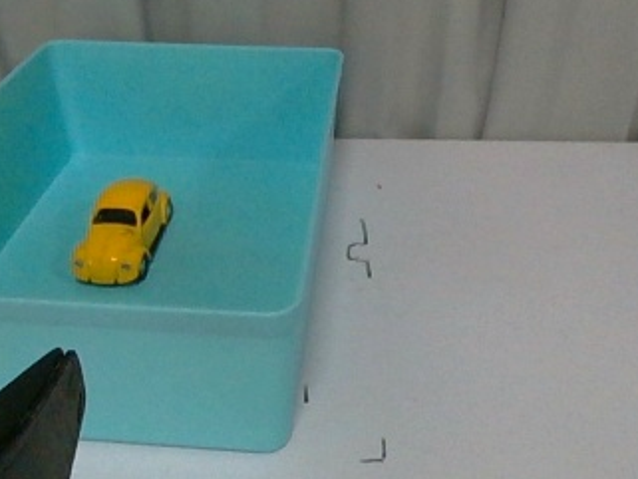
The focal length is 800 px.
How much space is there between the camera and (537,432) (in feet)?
1.408

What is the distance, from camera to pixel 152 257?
54.2cm

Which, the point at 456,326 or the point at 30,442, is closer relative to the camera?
the point at 30,442

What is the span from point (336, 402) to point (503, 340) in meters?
0.114

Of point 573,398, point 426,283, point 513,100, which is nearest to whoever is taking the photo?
point 573,398

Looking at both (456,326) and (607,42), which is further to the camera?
(607,42)

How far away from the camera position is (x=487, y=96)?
2.070 feet

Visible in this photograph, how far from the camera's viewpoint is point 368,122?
639mm

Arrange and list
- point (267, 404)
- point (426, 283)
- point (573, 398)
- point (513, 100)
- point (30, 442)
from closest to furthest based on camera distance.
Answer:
point (30, 442) < point (267, 404) < point (573, 398) < point (426, 283) < point (513, 100)

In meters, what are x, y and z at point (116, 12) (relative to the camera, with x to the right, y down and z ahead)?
(-0.152, -0.170, 0.585)

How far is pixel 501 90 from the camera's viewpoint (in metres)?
0.622

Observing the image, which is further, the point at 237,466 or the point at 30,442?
the point at 237,466

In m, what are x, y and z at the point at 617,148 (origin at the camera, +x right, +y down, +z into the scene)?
(0.261, -0.080, 0.689)

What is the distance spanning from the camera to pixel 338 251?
1.836ft

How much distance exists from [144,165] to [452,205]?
0.246m

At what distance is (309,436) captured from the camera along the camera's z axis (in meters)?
0.425

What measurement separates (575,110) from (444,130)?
10.5cm

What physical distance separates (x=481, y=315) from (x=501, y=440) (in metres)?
0.099

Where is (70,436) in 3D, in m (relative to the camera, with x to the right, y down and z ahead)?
(-0.030, 0.024, 0.098)

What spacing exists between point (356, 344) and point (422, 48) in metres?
0.249

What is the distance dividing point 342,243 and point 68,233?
0.196 metres

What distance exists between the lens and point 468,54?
0.605 meters

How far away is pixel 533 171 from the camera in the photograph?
2.154 feet
